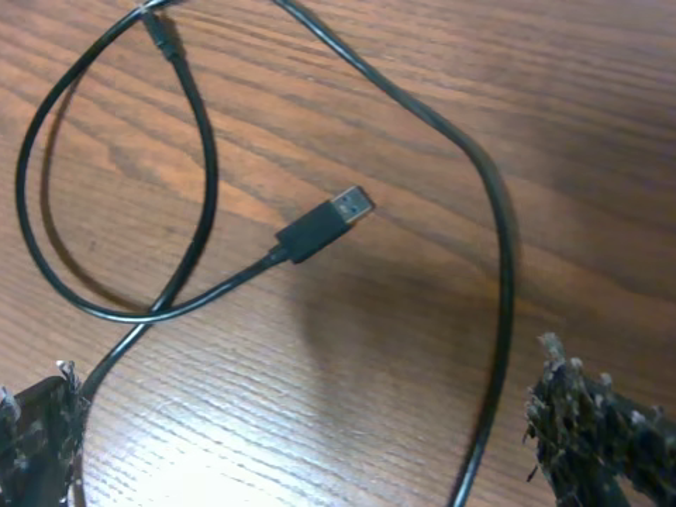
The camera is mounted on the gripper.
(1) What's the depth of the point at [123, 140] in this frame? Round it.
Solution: 0.21 m
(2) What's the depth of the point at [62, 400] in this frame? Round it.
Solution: 0.08 m
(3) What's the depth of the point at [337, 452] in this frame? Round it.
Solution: 0.17 m
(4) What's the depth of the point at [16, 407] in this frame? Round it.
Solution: 0.07 m
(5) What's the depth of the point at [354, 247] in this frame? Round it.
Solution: 0.19 m
